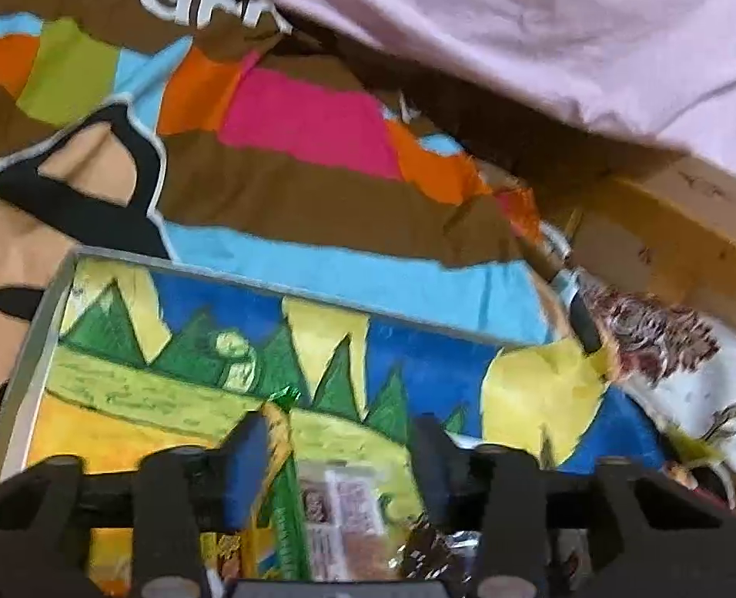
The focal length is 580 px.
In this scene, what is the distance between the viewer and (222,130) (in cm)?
36.2

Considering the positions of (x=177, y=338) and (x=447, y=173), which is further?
(x=447, y=173)

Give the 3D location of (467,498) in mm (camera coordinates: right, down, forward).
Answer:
(18, 36, 98)

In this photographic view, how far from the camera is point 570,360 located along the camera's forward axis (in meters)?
0.387

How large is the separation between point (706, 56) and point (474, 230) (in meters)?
0.421

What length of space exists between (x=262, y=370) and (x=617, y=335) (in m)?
0.347

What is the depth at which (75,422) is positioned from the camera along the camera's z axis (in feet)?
0.727

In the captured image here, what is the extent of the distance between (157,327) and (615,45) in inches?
22.12

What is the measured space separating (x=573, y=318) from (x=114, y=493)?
16.58 inches

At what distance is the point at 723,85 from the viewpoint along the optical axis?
579 mm

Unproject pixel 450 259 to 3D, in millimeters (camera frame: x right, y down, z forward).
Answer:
(66, -31, 450)

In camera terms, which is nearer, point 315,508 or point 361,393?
point 315,508

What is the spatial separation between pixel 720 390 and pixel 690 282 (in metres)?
0.192

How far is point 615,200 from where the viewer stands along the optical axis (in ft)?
2.140

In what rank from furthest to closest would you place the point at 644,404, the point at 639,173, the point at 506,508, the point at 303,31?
the point at 639,173
the point at 303,31
the point at 644,404
the point at 506,508

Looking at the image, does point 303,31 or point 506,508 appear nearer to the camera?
point 506,508

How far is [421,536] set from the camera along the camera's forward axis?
0.783 feet

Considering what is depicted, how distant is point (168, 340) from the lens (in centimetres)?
28.3

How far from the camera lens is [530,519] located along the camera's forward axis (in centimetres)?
7.7

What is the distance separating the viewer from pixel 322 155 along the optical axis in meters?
0.405

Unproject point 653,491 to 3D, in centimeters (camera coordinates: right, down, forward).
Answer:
(4.8, 3.2, 8.4)

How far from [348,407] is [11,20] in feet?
1.089

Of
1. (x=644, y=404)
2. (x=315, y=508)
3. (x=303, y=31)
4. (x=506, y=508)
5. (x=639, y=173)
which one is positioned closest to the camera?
(x=506, y=508)
